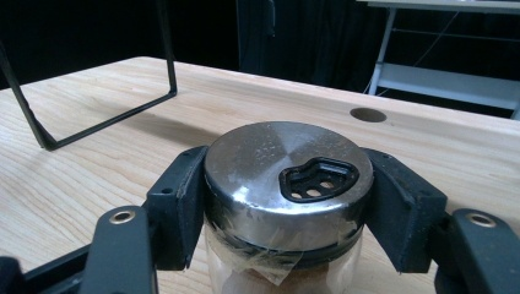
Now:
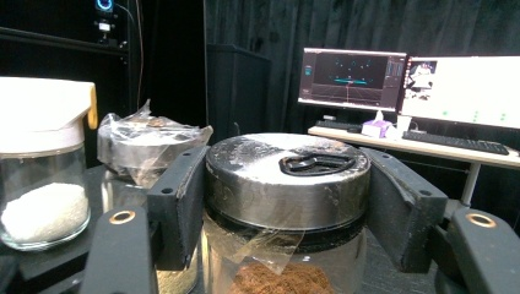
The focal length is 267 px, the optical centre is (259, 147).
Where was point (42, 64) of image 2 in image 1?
out of view
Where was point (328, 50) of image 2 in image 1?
out of view
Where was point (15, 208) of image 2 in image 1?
out of view
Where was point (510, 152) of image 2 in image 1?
out of view
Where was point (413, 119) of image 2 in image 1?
out of view
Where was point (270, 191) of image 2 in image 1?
moved
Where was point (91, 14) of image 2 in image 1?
out of view
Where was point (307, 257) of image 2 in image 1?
moved
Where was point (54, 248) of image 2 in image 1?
out of view
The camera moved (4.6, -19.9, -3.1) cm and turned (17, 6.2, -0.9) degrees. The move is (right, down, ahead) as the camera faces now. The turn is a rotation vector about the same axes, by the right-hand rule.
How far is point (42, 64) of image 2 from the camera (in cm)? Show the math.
Same point in image 1: out of view, so can't triangulate
Estimated depth ≈ 105.1 cm
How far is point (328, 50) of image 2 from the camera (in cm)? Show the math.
Same point in image 1: out of view, so can't triangulate
Estimated depth ≈ 166.9 cm
